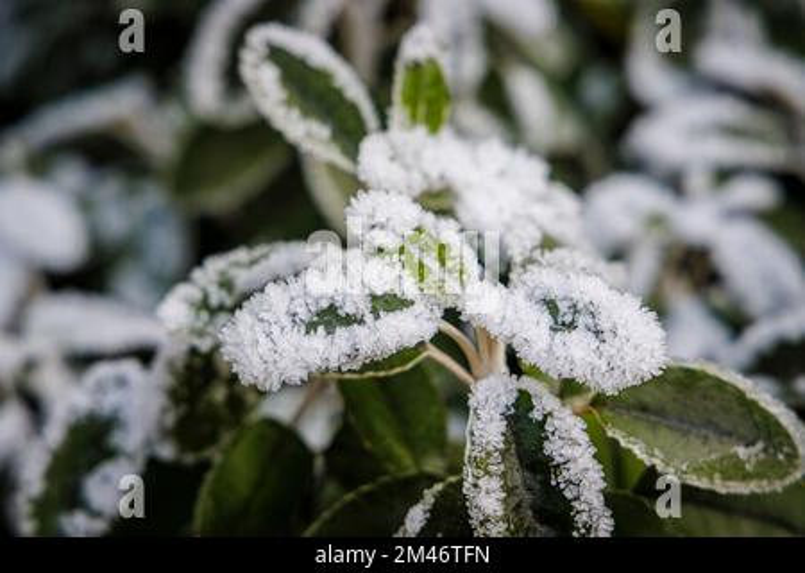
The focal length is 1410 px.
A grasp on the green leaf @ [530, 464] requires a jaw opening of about 2.4 cm.
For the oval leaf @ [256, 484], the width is 2.2 cm.
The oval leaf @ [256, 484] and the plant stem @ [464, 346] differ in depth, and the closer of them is the plant stem.
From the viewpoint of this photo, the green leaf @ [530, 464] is 25.3 cm away.
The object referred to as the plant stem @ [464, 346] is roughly 1.2 cm long.
